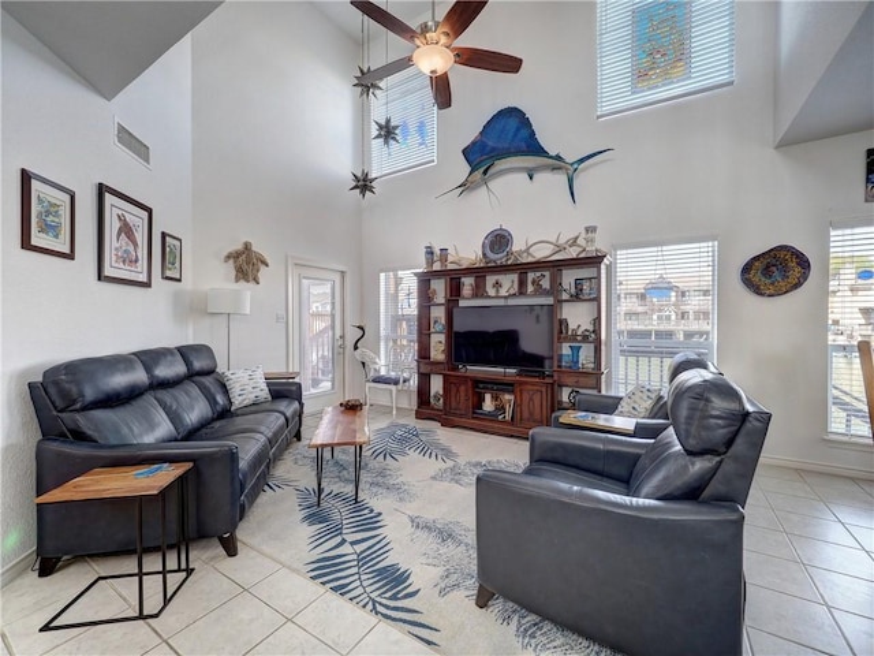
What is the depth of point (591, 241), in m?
3.969
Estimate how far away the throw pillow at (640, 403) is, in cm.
290.3
